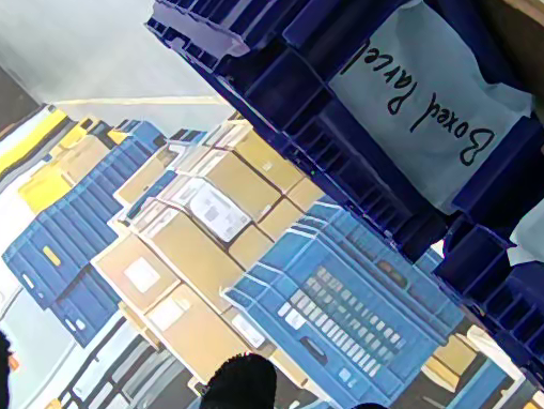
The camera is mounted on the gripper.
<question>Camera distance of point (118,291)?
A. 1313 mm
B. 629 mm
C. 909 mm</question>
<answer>B</answer>
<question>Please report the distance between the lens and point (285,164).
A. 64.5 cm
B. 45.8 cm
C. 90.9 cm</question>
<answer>A</answer>
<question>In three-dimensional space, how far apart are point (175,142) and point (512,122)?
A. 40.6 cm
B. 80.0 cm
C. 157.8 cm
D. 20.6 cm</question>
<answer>A</answer>
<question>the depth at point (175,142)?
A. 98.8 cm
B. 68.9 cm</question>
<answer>B</answer>
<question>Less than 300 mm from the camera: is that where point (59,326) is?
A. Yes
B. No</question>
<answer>B</answer>
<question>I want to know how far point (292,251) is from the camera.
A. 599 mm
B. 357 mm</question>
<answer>A</answer>
